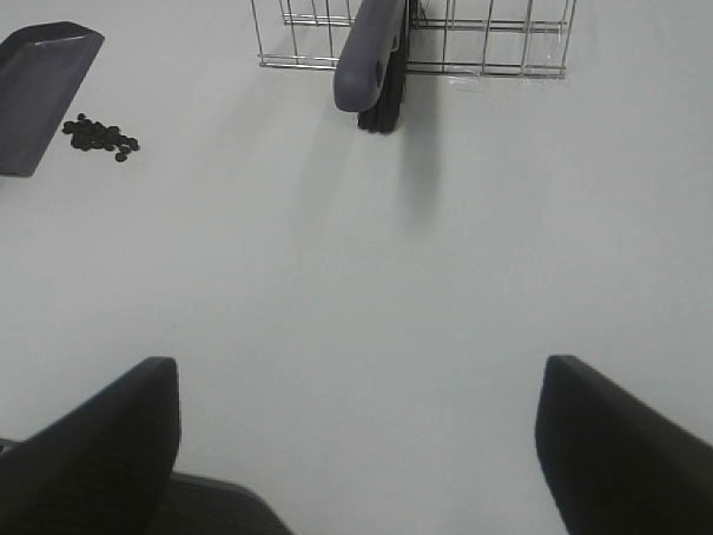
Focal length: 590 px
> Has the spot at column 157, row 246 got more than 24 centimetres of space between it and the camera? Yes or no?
Yes
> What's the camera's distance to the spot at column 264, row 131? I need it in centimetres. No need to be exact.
53 centimetres
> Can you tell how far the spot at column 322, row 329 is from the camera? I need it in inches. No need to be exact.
16 inches
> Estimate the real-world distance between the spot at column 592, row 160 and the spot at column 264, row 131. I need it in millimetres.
284 millimetres
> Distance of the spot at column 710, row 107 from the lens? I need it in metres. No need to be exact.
0.51 metres
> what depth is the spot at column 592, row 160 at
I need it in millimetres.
484 millimetres
